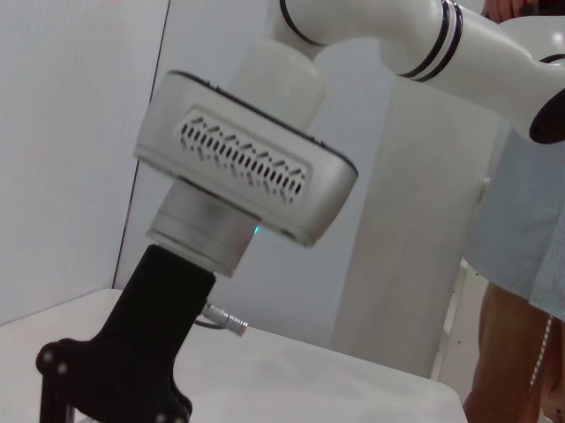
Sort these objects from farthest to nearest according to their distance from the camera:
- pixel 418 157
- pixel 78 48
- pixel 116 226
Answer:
pixel 418 157 > pixel 116 226 > pixel 78 48

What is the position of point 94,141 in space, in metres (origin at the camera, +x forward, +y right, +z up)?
(0.757, -0.254, 0.103)

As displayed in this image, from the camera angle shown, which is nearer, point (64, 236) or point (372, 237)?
point (64, 236)

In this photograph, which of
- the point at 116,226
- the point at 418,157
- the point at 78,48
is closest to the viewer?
the point at 78,48

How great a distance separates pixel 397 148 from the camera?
70.28 inches

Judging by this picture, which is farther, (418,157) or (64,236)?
(418,157)

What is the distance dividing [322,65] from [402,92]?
3.199 ft

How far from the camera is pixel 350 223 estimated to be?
0.895 metres

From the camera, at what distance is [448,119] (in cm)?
177.3

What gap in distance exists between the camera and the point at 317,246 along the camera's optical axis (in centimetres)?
89.7

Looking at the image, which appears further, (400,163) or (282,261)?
(400,163)

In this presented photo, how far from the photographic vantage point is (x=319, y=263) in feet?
2.953

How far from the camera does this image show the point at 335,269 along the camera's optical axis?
90.1cm

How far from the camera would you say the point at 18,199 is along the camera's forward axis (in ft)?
2.073

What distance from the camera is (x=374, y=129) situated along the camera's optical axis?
881 mm

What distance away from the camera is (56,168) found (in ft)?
2.247

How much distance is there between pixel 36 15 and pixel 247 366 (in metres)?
0.481

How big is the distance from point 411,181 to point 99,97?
4.132 feet

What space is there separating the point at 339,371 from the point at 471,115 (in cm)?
128.4

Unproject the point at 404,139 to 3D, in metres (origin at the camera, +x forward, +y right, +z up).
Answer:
(1.783, 0.424, 0.249)

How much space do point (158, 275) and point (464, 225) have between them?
5.379 feet

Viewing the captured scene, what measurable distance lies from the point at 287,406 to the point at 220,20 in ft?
1.969

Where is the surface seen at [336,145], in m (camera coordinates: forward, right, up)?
(0.885, 0.099, 0.114)
